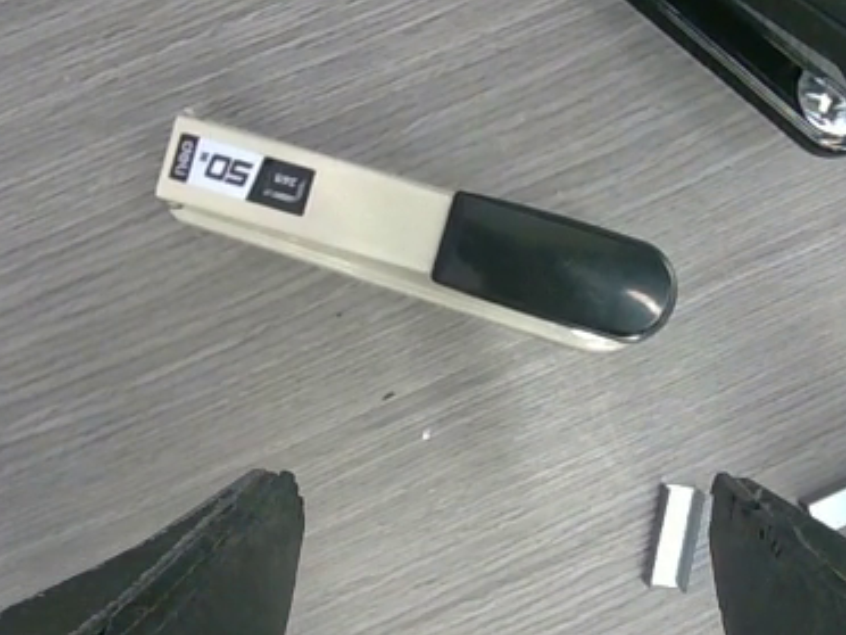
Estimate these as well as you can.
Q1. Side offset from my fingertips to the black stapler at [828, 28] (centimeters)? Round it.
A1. 8 centimeters to the right.

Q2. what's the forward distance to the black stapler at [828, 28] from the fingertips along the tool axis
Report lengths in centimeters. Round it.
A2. Roughly 13 centimeters.

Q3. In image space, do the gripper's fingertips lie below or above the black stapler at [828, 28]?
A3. Below.

